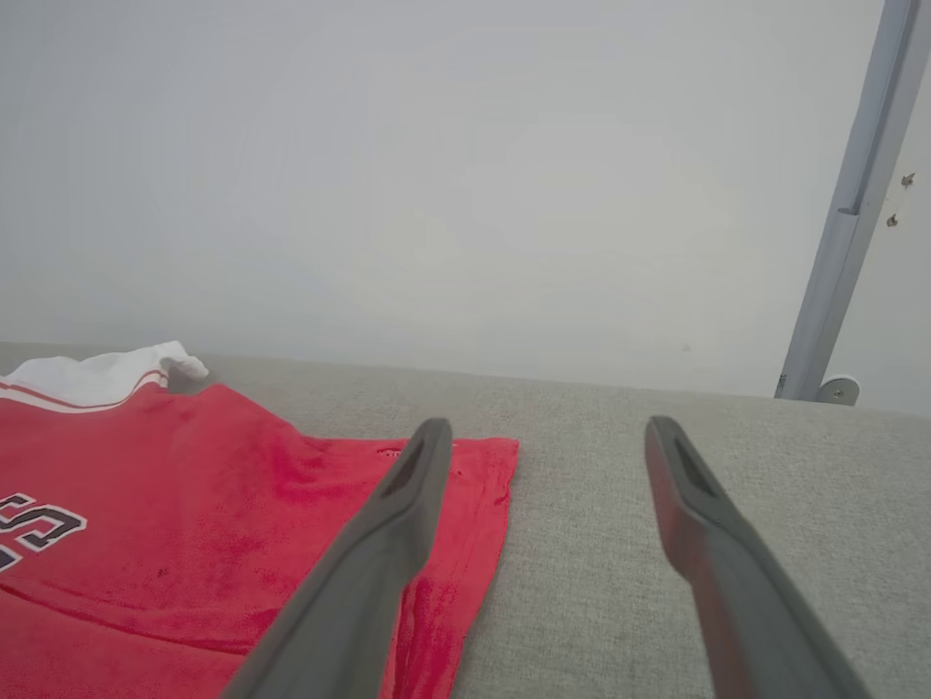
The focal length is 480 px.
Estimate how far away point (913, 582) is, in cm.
22.4
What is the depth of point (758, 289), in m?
0.49
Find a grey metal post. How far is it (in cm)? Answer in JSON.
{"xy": [807, 346], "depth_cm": 52.8}
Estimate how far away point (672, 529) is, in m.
0.09
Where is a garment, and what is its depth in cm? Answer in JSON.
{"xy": [131, 520], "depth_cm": 24.4}
